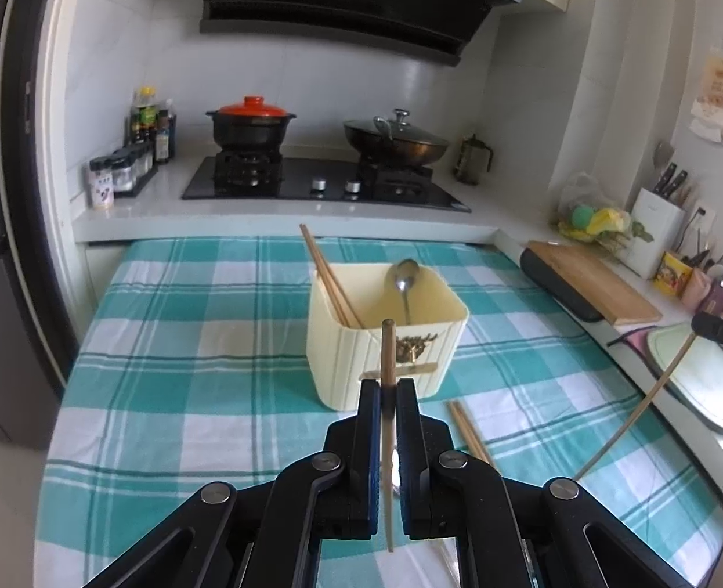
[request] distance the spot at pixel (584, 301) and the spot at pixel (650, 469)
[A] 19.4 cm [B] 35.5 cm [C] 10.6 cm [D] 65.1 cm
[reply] B
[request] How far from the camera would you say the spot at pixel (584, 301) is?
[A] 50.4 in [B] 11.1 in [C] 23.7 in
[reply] C
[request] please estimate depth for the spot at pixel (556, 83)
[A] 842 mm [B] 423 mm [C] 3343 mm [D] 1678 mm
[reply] A
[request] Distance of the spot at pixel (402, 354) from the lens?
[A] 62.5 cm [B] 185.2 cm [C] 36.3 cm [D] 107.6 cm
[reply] C
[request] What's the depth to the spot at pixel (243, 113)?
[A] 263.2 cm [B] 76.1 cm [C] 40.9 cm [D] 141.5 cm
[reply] B
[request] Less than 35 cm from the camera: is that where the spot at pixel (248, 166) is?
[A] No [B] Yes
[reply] A
